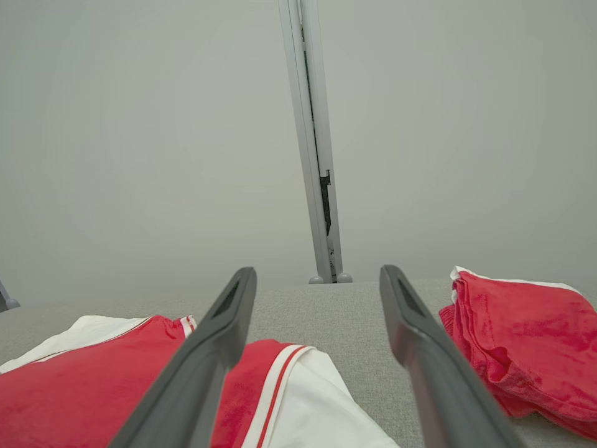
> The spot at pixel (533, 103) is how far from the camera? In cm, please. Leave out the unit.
58
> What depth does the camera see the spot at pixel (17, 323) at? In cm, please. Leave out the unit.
49
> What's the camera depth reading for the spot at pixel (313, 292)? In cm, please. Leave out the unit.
45
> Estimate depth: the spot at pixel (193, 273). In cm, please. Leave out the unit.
81
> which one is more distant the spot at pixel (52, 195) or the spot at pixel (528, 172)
spot at pixel (52, 195)
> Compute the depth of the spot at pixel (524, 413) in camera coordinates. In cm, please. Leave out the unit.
19
